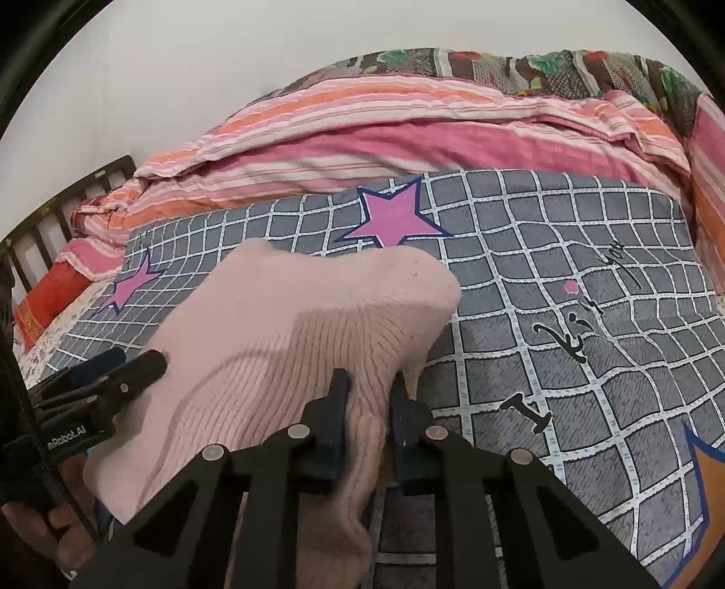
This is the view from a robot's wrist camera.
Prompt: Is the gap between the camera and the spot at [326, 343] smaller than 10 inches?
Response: Yes

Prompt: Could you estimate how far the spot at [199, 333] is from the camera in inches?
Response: 6.3 inches

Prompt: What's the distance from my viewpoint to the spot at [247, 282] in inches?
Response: 8.2 inches

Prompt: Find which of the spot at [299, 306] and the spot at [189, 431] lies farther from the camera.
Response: The spot at [299, 306]

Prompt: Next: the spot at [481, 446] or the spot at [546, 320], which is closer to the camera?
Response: The spot at [481, 446]

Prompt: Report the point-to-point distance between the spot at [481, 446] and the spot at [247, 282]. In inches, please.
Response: 7.8 inches

